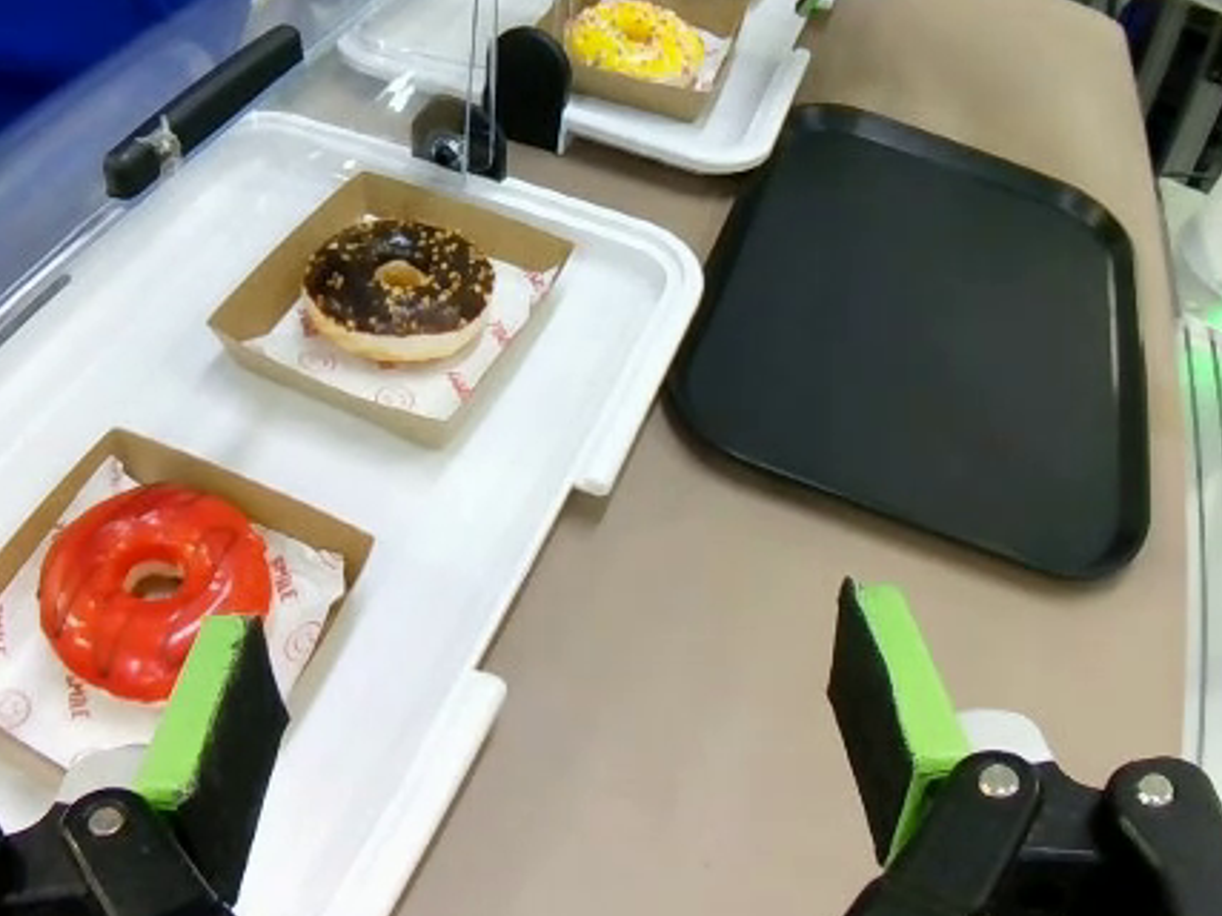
Q1. Give me the depth of the red donut near [161, 559]. (Unit: centimeters)
A1. 37.8 centimetres

Q2. For my lab report, what is the width of the dark sprinkled donut near [396, 279] in centimeters?
A2. 9.2 centimetres

Q3. For this image, determine the depth of the yellow donut near [636, 38]. (Unit: centimeters)
A3. 68.4 centimetres

Q4. what is distance between the dark sprinkled donut near [396, 279] and the black tray near [917, 344]
(Unit: centimeters)
A4. 28.3 centimetres

